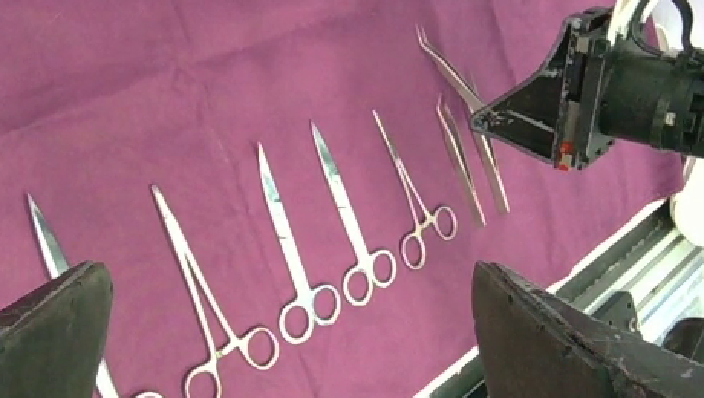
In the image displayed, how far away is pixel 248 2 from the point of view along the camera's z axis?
0.422 m

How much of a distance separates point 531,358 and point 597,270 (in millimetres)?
615

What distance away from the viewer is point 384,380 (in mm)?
495

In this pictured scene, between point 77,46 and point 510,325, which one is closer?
point 510,325

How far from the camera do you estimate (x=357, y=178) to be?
1.582 ft

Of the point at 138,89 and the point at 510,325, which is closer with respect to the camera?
the point at 510,325

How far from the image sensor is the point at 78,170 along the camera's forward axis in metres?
0.349

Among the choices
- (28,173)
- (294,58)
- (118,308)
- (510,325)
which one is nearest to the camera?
(510,325)

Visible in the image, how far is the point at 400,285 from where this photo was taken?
0.509 meters

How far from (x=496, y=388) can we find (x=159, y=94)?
0.302 meters

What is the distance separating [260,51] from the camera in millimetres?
427

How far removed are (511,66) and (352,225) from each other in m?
0.233

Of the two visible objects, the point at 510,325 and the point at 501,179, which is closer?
the point at 510,325

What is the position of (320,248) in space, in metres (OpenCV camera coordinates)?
(-0.023, 0.034, 0.458)

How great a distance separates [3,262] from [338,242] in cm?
22.3

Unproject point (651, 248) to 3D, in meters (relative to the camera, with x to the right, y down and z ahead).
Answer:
(0.325, 0.054, 0.760)

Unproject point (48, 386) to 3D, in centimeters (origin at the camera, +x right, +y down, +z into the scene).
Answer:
(-5.0, 3.1, 10.6)

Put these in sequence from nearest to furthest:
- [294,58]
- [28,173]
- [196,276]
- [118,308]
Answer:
1. [28,173]
2. [118,308]
3. [196,276]
4. [294,58]

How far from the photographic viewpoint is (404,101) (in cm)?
51.5

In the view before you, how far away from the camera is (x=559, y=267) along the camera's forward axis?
2.109 feet

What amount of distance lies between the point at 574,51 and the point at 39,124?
0.325m

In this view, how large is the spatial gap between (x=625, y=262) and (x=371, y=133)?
376 mm

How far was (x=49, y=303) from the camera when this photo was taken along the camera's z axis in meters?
0.108
